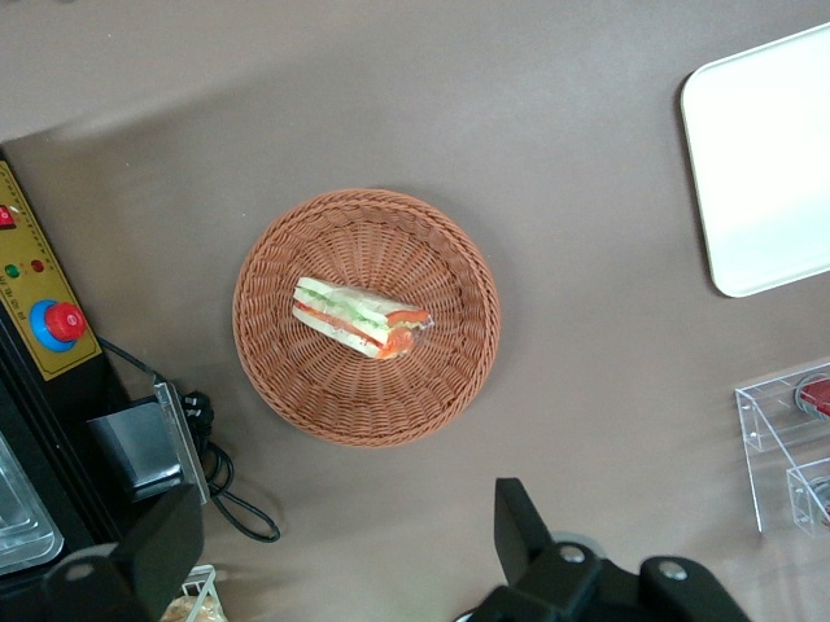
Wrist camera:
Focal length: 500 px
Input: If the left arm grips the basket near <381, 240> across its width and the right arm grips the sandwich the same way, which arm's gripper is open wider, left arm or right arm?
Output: Left arm
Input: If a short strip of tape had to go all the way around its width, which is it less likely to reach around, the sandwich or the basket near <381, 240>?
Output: The basket
